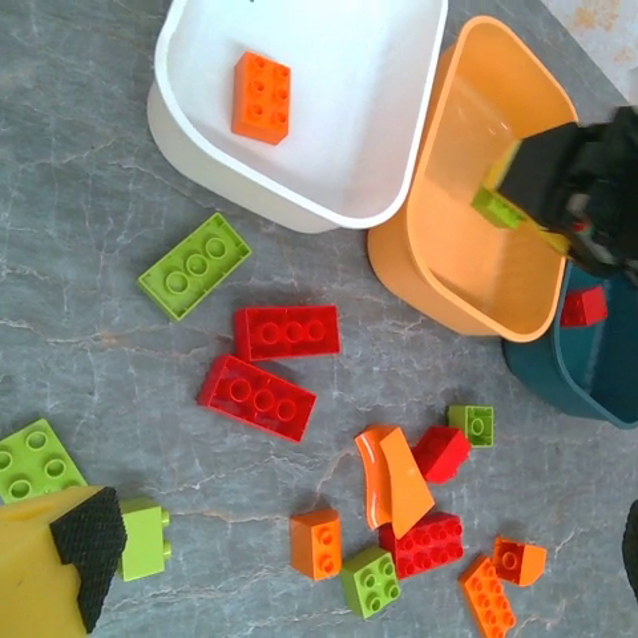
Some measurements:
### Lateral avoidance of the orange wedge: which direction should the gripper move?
Left

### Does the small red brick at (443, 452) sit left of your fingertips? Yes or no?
No

